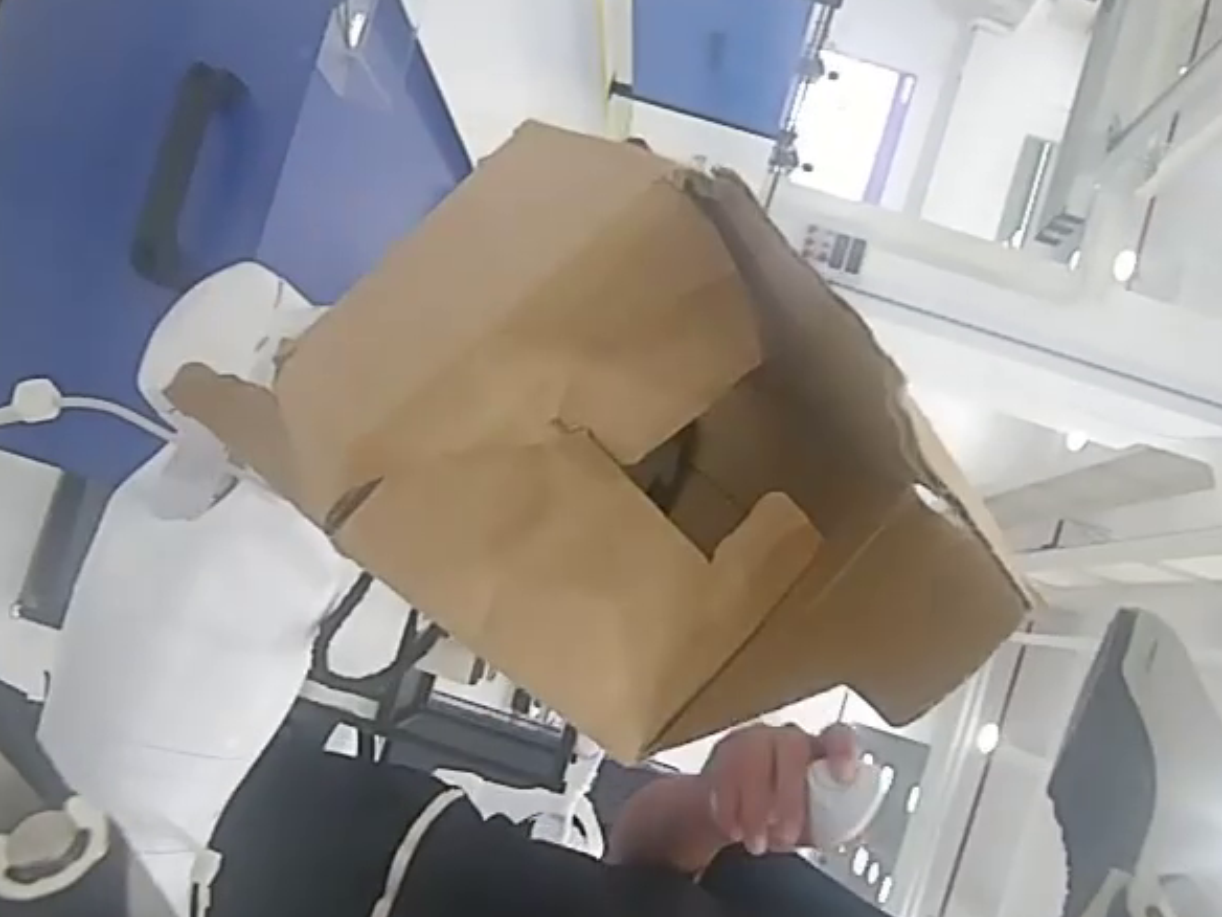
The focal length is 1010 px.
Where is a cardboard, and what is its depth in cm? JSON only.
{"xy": [595, 333], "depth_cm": 16.0}
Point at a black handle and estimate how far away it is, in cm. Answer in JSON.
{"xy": [212, 88], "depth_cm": 62.1}
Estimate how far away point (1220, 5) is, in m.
5.502
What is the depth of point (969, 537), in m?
0.168
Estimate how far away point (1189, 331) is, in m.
5.772
